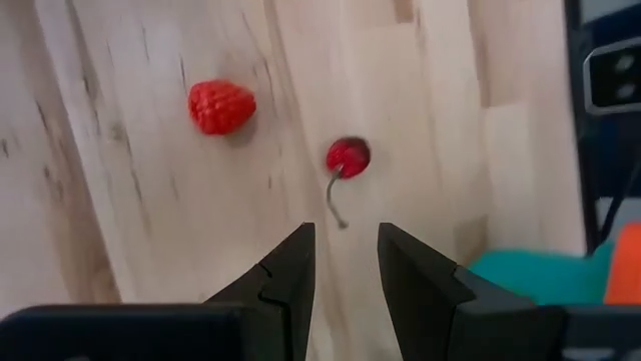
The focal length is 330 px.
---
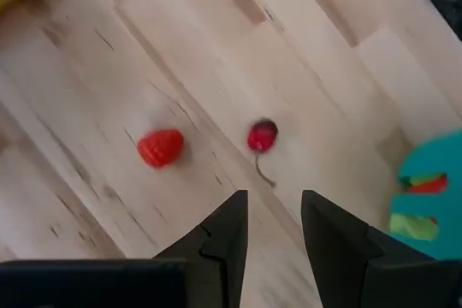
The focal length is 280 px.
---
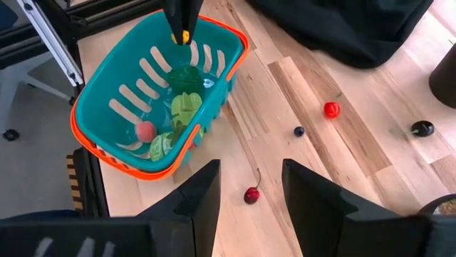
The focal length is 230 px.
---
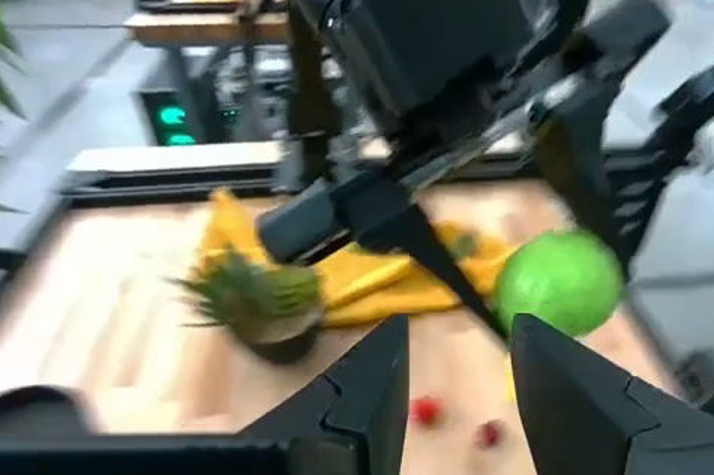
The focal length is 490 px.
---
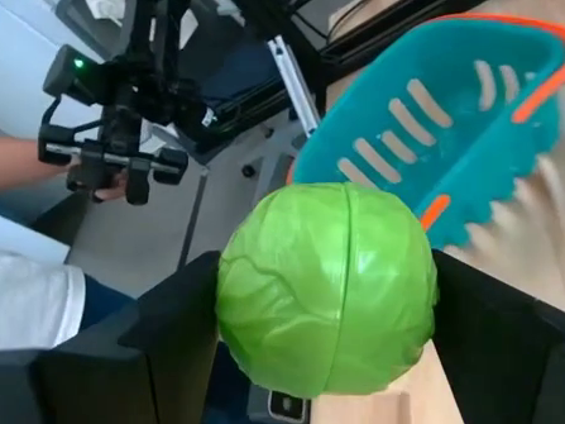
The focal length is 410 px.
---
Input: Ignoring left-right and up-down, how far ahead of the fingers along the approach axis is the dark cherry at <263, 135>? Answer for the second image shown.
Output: 0.077 metres
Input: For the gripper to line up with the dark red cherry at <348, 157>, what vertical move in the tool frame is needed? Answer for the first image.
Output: up by 0.013 metres
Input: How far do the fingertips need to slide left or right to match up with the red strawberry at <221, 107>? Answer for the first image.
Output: left by 0.050 metres
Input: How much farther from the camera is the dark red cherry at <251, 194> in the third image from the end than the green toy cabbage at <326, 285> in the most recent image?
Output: 0.233 metres
